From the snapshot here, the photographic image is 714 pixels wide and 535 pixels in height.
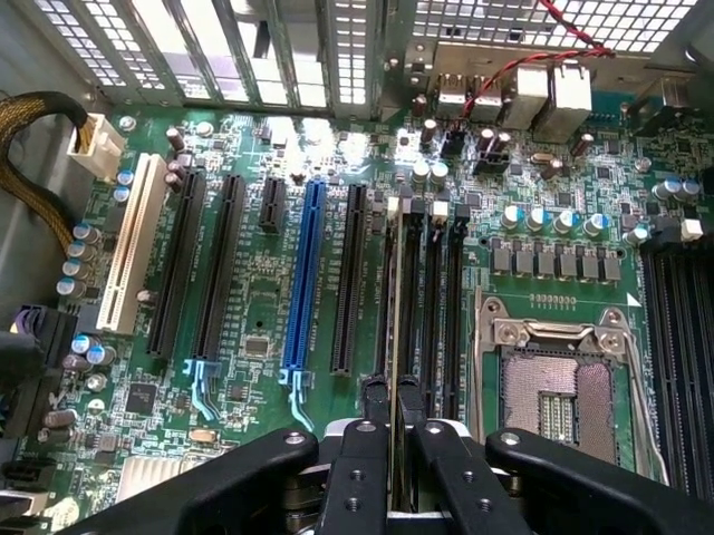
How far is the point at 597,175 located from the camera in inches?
8.75

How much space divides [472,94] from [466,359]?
0.436ft

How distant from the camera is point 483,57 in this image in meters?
0.208

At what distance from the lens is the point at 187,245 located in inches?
8.18

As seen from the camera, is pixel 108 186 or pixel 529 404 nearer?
pixel 529 404

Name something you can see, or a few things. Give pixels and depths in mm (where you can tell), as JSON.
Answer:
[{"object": "CPU socket", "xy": [558, 390], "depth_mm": 191}, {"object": "ram", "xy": [396, 290]}]

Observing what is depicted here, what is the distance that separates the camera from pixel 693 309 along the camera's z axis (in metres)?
0.200

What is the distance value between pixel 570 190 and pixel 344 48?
0.427 ft

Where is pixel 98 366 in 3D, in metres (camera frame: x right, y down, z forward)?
(-0.116, 0.042, 0.197)

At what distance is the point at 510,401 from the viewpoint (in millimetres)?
190

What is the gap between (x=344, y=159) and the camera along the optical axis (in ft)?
0.740

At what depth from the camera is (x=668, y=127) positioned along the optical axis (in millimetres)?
224

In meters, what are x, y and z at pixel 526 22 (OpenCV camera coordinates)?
(0.074, -0.109, 0.189)

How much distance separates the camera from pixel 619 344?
0.195 meters

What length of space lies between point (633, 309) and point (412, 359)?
0.350 feet

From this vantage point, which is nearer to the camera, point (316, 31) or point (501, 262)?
point (316, 31)

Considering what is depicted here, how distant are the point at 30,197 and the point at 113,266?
0.043 m

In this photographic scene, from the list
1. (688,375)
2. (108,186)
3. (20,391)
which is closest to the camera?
(20,391)
